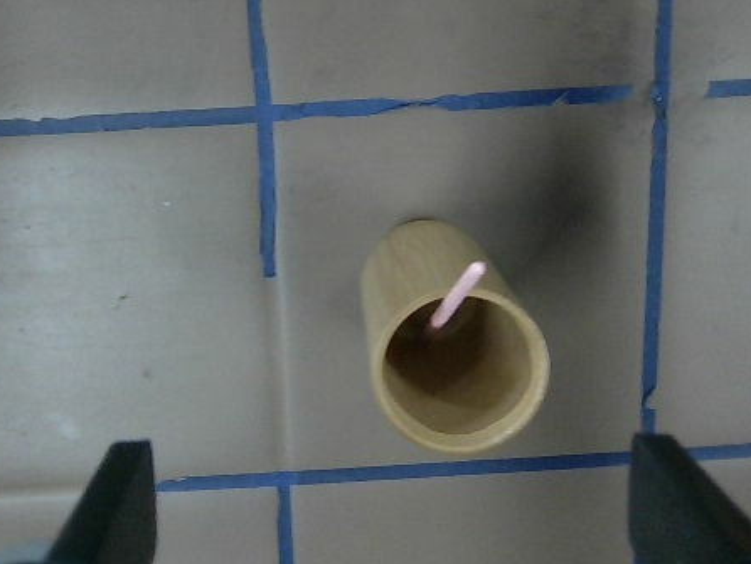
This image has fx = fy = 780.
> how far the cup at 458,388 from gripper fingers
Answer in mm. A rough figure will do.
270mm.
